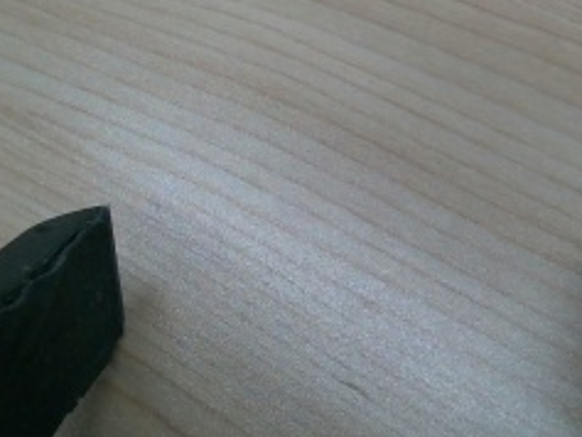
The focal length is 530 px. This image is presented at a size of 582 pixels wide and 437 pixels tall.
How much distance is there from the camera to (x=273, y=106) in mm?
115

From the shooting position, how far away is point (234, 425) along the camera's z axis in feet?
0.296

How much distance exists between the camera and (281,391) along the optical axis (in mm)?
92

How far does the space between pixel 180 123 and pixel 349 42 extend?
0.043m

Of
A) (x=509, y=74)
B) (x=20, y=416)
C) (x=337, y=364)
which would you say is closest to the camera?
(x=20, y=416)

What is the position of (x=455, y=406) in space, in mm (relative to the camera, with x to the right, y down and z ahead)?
(28, 31, 89)

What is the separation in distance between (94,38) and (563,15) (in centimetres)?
11.1

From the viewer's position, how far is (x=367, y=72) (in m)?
0.117

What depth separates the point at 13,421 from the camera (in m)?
0.065

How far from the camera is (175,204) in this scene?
0.107 meters

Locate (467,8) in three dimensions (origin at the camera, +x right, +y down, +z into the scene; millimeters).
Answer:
(43, -50, 123)

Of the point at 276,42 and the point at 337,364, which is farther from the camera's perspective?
the point at 276,42

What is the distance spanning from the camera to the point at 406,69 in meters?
0.117

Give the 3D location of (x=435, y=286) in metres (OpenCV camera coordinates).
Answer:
(0.027, 0.012, 0.097)

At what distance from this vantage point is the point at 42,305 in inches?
2.70

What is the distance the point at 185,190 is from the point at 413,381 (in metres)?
0.056

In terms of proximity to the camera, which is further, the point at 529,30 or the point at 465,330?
the point at 529,30

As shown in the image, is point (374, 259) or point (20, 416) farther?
point (374, 259)

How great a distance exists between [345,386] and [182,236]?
4.1 cm

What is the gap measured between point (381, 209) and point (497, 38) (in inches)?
2.07

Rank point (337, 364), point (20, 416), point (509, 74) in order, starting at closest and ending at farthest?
point (20, 416) → point (337, 364) → point (509, 74)

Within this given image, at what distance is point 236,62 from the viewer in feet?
0.395

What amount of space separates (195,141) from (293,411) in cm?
5.7
